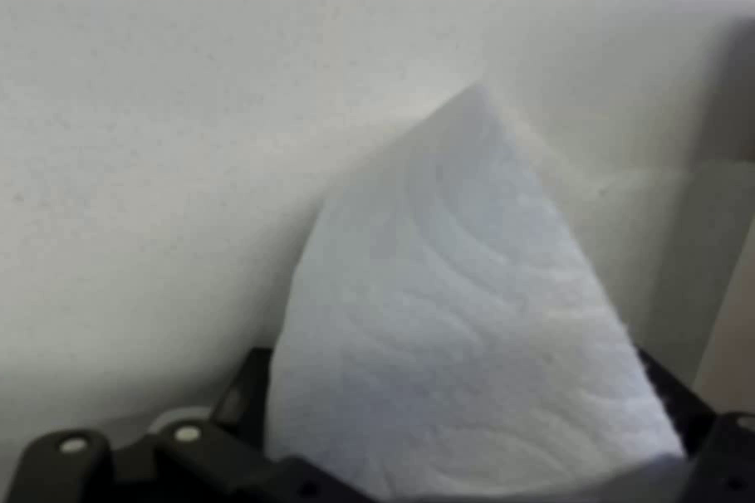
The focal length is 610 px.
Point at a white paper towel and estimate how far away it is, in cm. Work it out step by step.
Pixel: (462, 384)
Endpoints: (268, 437), (588, 263)
Size in pixels = √((588 - 268)² + (437 - 263)²) = 364 px
Actual size ≈ 7.5 cm
Depth = focal length · actual size / size in pixels = 610 · 7.5 / 364 = 12.6 cm
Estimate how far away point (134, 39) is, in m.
0.116
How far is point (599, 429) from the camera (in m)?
0.115
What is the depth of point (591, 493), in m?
0.114
